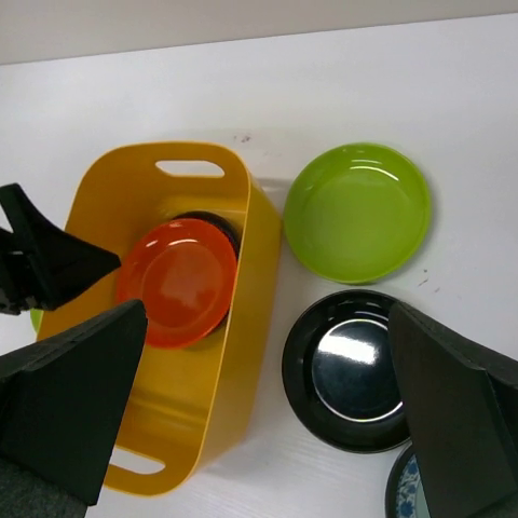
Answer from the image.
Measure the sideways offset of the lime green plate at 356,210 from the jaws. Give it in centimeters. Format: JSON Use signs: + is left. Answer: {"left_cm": -8.3}
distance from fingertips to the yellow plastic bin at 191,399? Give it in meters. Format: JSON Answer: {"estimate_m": 0.361}
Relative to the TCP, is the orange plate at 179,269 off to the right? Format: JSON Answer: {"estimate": false}
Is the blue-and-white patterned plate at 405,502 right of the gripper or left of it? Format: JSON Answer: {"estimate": "right"}
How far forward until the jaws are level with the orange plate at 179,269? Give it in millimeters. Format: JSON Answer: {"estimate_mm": 224}
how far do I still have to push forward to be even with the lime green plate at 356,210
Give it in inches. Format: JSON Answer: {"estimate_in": 9.6}
